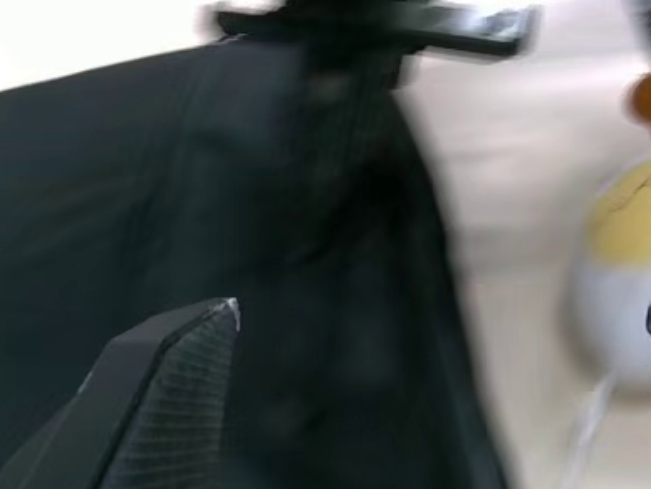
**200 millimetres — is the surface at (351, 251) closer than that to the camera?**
nope

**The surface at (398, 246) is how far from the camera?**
approximately 253 millimetres

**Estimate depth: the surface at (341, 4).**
approximately 218 millimetres

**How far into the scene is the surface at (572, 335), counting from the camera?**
approximately 217 millimetres

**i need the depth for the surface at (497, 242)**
approximately 248 millimetres

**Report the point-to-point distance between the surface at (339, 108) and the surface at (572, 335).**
approximately 111 millimetres

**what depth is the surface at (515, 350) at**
approximately 216 millimetres

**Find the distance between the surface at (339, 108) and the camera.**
approximately 232 millimetres

